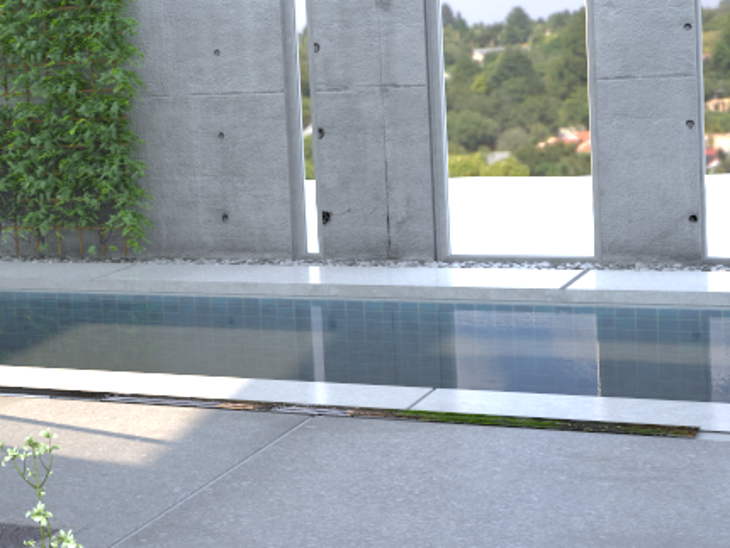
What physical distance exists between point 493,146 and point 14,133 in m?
3.79

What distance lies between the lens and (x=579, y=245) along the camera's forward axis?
1059 cm

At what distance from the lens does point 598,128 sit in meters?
10.3

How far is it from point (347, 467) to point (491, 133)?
17.0ft

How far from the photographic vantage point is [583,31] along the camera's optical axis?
1033 centimetres

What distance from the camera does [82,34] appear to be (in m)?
11.4

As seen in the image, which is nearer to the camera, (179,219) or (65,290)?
(65,290)

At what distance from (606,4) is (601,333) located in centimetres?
269

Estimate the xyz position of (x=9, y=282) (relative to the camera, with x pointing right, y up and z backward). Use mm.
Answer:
(-2637, -69, -11008)

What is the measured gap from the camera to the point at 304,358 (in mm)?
8169

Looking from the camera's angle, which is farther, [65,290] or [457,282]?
[65,290]

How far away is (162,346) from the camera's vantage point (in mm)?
8623

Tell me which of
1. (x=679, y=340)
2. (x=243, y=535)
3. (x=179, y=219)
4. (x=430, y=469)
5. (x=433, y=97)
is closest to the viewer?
(x=243, y=535)

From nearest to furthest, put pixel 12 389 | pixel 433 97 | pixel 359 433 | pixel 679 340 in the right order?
pixel 359 433, pixel 12 389, pixel 679 340, pixel 433 97

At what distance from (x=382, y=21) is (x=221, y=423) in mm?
4850

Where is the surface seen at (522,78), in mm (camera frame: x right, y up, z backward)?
(1078, 1353, -10523)

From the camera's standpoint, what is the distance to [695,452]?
19.6 ft

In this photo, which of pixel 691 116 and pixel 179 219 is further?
pixel 179 219

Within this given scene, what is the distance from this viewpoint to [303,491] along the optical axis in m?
5.60

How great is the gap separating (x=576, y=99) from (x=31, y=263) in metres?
4.38

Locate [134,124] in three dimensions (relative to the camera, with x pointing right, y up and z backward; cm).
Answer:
(-178, 116, -1154)

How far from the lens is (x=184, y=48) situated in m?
11.3

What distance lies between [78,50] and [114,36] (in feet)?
1.13
